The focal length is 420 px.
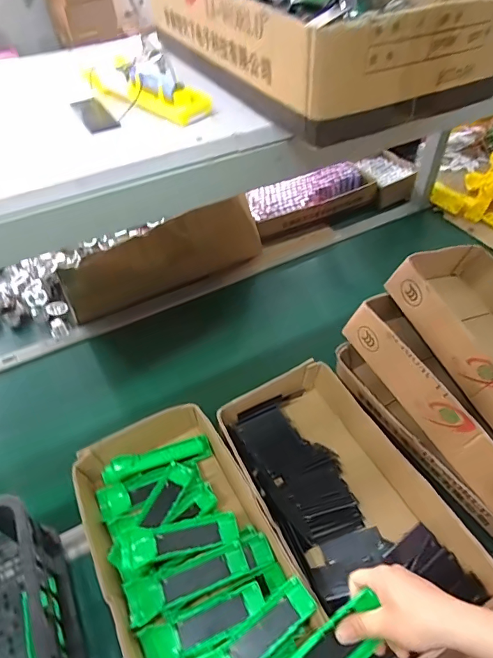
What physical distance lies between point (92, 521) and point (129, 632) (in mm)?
154

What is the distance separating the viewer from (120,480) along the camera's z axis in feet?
2.194

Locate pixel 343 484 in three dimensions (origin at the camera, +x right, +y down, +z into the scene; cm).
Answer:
(15.5, 24.7, 66.0)

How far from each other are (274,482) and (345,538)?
0.129 meters

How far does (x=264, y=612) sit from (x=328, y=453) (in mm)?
262

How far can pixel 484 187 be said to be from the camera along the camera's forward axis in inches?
49.10

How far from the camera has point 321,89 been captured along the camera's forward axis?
30.4cm

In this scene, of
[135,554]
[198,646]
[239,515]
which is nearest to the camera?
[198,646]

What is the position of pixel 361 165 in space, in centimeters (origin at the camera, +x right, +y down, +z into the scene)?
(37.9, -54.0, 137.6)

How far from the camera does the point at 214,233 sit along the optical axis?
0.850 meters

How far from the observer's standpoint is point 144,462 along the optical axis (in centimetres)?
69.2

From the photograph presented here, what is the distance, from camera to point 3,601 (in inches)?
23.03

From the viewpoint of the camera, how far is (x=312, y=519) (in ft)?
2.120

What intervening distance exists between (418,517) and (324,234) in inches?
30.45

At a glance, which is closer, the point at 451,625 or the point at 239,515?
the point at 451,625

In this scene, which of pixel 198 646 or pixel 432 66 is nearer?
pixel 432 66

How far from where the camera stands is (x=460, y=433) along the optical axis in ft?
1.879

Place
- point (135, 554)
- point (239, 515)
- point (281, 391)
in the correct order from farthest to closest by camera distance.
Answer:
point (281, 391), point (239, 515), point (135, 554)

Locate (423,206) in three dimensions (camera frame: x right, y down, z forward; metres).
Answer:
(0.528, -0.366, 1.243)

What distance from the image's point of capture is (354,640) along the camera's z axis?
0.397m

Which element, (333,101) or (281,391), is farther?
(281,391)

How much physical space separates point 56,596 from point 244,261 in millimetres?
801

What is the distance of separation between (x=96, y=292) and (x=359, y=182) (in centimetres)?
84.9
